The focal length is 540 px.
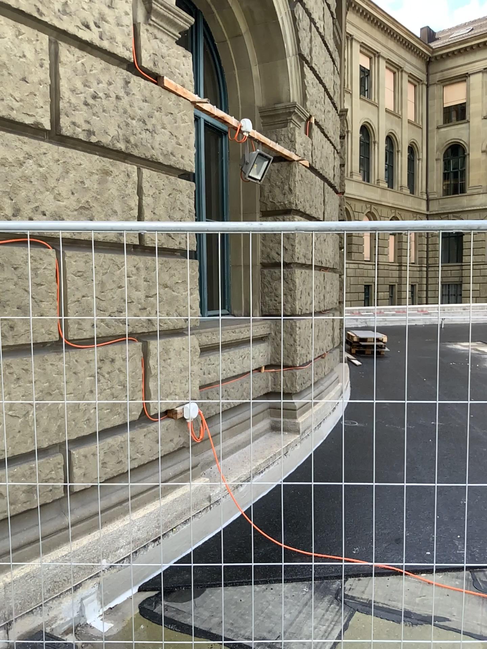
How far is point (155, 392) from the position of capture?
304cm

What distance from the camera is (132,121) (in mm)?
3061

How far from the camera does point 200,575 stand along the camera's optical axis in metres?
3.13

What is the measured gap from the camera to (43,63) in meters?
2.57

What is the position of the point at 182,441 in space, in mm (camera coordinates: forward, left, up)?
(3527, 403, -772)

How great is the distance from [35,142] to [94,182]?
14.0 inches

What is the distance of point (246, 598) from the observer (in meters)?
2.96

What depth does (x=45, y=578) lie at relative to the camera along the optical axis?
193 cm

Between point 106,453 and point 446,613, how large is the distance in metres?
1.99

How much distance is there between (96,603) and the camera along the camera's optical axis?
281cm

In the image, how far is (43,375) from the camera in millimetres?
2604

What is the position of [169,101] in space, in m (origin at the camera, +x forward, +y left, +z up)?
(3.35, 0.46, 1.37)

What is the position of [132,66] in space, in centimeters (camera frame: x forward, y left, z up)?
(306, 64, 145)

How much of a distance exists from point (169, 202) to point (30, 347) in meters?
1.48

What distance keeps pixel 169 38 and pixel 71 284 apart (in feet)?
6.02

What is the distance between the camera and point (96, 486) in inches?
115

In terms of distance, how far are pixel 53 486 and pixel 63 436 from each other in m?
0.25
